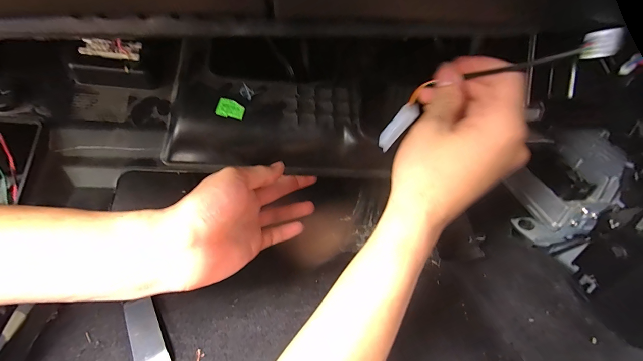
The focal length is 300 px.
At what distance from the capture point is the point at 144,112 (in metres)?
0.287

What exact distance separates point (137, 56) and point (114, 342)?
0.300 meters

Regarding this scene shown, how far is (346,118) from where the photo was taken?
0.297 m

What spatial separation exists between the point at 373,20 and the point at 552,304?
0.993 feet

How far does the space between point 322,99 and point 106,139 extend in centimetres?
20.5

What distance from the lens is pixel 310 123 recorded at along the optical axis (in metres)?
0.289

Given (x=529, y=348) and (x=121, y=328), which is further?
(x=121, y=328)

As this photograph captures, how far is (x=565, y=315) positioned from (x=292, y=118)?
12.09 inches

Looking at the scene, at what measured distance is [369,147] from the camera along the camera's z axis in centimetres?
30.6

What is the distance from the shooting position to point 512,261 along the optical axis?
1.039 feet

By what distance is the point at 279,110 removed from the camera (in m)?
0.284

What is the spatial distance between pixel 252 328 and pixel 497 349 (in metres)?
0.264

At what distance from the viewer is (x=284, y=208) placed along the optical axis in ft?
1.008

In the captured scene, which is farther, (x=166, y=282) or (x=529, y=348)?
(x=529, y=348)

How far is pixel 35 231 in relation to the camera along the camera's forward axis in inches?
6.85

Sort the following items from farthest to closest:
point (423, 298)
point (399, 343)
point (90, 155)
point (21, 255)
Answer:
point (423, 298)
point (399, 343)
point (90, 155)
point (21, 255)

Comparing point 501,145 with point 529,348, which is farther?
point 529,348

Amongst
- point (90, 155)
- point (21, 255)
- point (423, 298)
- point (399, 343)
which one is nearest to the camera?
point (21, 255)

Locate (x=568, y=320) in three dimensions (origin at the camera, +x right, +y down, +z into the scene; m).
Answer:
(0.221, 0.126, 0.265)

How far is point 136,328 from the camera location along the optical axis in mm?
322

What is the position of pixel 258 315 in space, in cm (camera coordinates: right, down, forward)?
(-7.3, 15.6, 34.4)

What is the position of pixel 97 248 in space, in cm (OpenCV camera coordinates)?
(-13.7, 4.1, 18.1)

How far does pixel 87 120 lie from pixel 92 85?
0.121 ft
